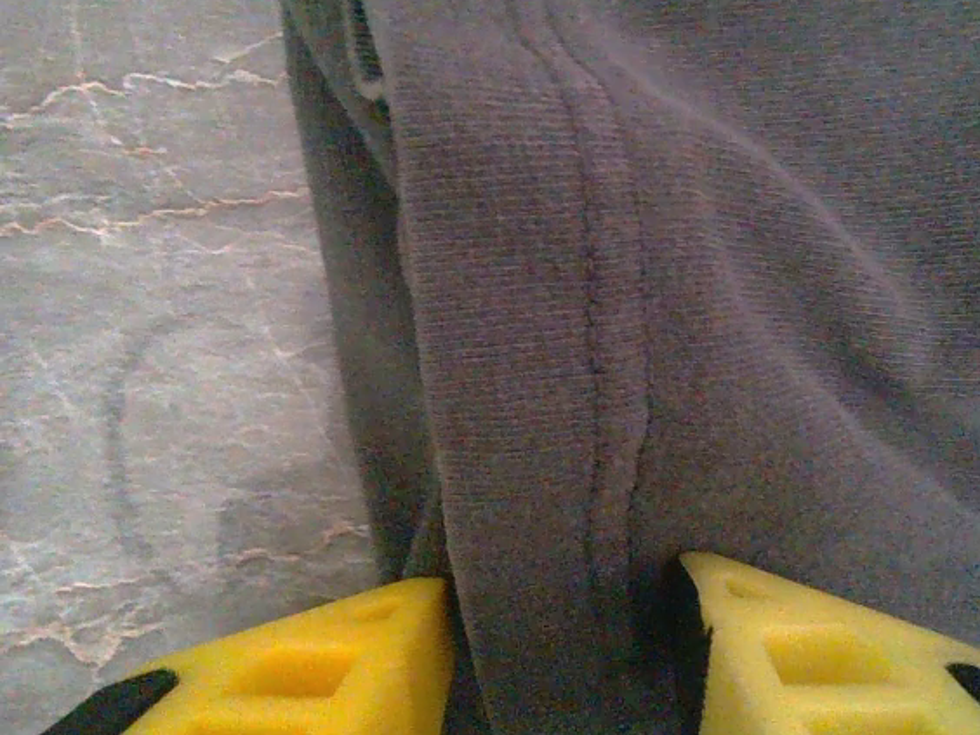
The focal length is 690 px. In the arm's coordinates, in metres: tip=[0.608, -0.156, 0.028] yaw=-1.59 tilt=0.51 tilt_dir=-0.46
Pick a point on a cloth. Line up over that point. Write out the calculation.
Cloth: at (716, 240)
Where the gripper would land: (556, 589)
Error right in the picture ≈ 0.020 m
Error up in the picture ≈ 0.047 m
Picture right, in the arm's axes = (cos(yaw), sin(yaw)) = (cos(-1.59), sin(-1.59)) = (-0.019, -1.000)
Picture up, in the arm's axes = (-sin(yaw), cos(yaw)) = (1.000, -0.019)
Move = error right · picture right + error up · picture up = 0.020 · (-0.019, -1.000) + 0.047 · (1.000, -0.019) = (0.047, -0.021) m
Goal = tip + move = (0.608, -0.156) + (0.047, -0.021) = (0.655, -0.177) m
Length of the move = √(0.047² + (-0.021)²) = 0.051 m
Lined up before moving (within 0.02 m)? 0.051 ≥ 0.02, so no
